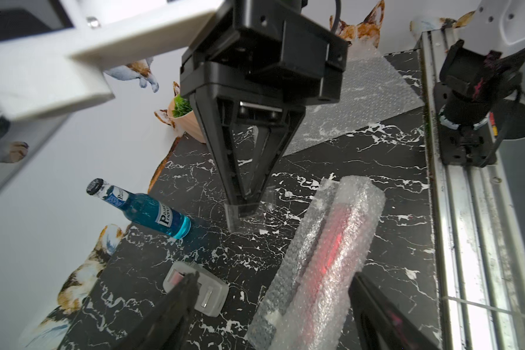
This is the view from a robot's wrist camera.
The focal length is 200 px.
[request] Were the photo reflected across its vertical midline, where would the blue wine bottle at (x=143, y=210) end up, left or right?
[reply] Right.
[request] Which way should the camera pan to bring the blue wine bottle at (x=143, y=210) to the centre of the view, left or right?
[reply] Left.
